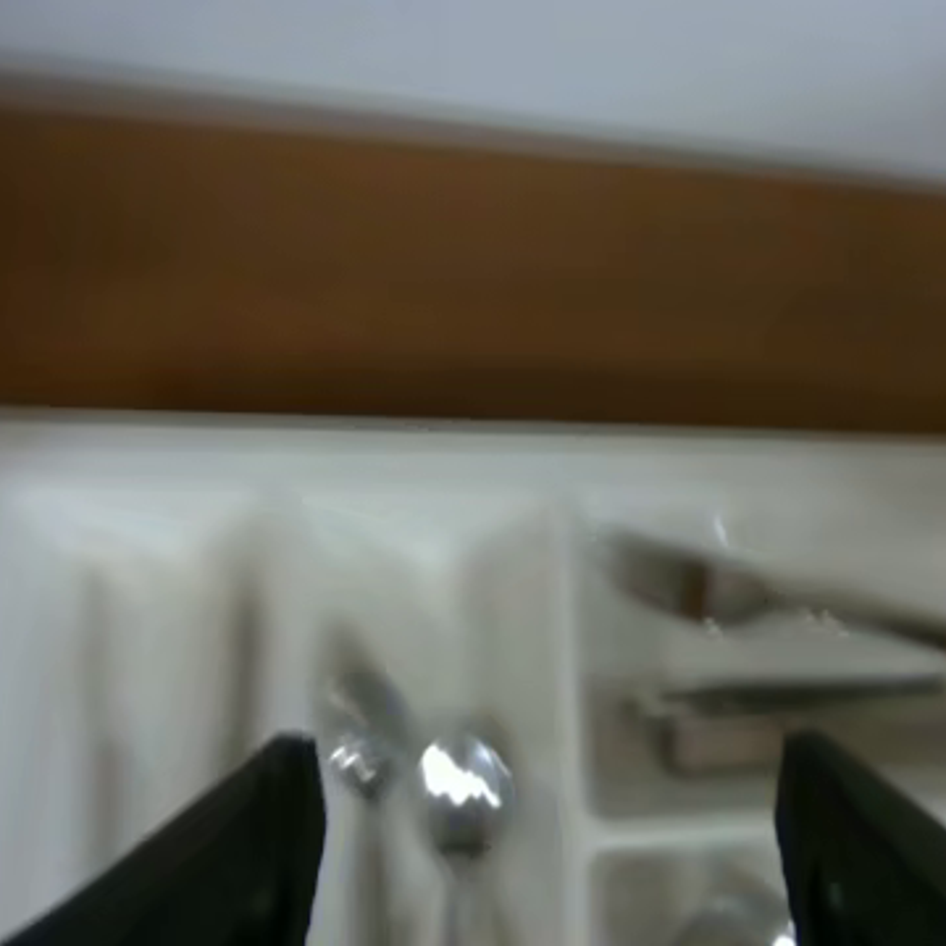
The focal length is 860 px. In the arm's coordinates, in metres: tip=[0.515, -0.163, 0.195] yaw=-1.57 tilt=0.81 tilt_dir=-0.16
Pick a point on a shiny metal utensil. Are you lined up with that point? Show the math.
Shiny metal utensil: pixel (363, 713)
Spot straight below the gripper: (455, 775)
Error right in the image ~ -0.030 m
Error up in the image ~ 0.018 m
Image right, in the arm's axes = (cos(yaw), sin(yaw)) = (cos(-1.57), sin(-1.57)) = (0.001, -1.000)
Image up, in the arm's axes = (-sin(yaw), cos(yaw)) = (1.000, 0.001)
Move = error right * image right + error up * image up = -0.030 * (0.001, -1.000) + 0.018 * (1.000, 0.001) = (0.018, 0.030) m
New position = tip + move = (0.515, -0.163) + (0.018, 0.030) = (0.533, -0.133) m
Length of the move = sqrt(0.018**2 + 0.030**2) = 0.035 m
Lined up (within 0.02 m)? 0.035 >= 0.02, so no
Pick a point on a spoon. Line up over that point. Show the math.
Spoon: pixel (463, 771)
Spot straight below the gripper: (455, 775)
Error right in the image ~ 0.003 m
Error up in the image ~ 0.001 m
Image right, in the arm's axes = (cos(yaw), sin(yaw)) = (cos(-1.57), sin(-1.57)) = (0.001, -1.000)
Image up, in the arm's axes = (-sin(yaw), cos(yaw)) = (1.000, 0.001)
Move = error right * image right + error up * image up = 0.003 * (0.001, -1.000) + 0.001 * (1.000, 0.001) = (0.001, -0.003) m
New position = tip + move = (0.515, -0.163) + (0.001, -0.003) = (0.516, -0.166) m
Length of the move = sqrt(0.001**2 + (-0.003)**2) = 0.003 m
Lined up before moving (within 0.02 m)? 0.003 < 0.02, so yes
